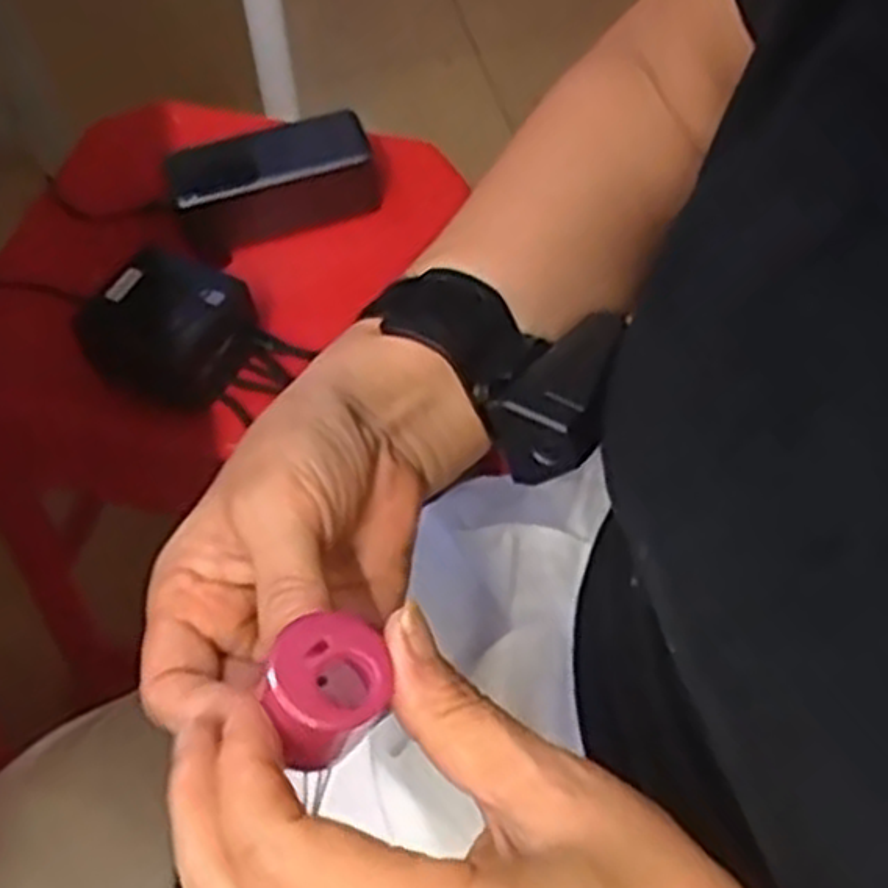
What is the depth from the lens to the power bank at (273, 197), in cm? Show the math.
Opposite edges: (176, 215), (371, 145)
Physical size across the line of sight ≈ 13.1 cm
Size in the image = sqrt((371 - 176)^2 + (215 - 145)^2) = 207 px
Focal length ≈ 1080 px
Depth = focal length * physical size / size in the image = 1080 * 13.1 / 207 = 68.3 cm
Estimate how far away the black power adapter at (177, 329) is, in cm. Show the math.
Opposite edges: (80, 306), (234, 378)
Physical size across the line of sight ≈ 9.7 cm
Size in the image = sqrt((234 - 80)^2 + (378 - 306)^2) = 170 px
Depth = focal length * physical size / size in the image = 1080 * 9.7 / 170 = 61.6 cm
